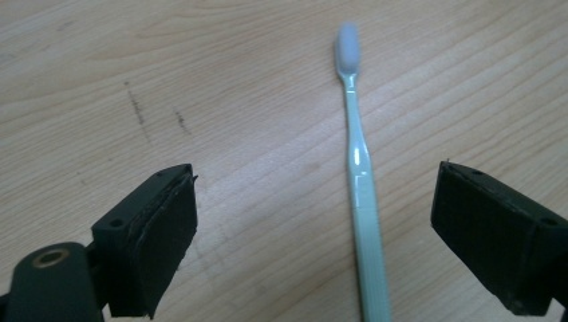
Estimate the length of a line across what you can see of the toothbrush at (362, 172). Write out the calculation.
True span ≈ 1.1 cm
Edge pixels: (350, 174), (371, 171)
Span in pixels = √((371 - 350)² + (174 - 171)²) = 21 px
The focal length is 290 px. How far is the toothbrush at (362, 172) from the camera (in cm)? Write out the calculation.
Distance from the camera = focal length · true span / span in pixels = 290 · 1.1 / 21 = 15.2 cm
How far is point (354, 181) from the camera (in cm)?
15.4
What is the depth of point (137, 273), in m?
0.063
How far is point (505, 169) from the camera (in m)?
0.157
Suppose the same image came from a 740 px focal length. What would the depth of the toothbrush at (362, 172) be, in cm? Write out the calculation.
Distance from the camera = focal length · true span / span in pixels = 740 · 1.1 / 21 = 38.8 cm
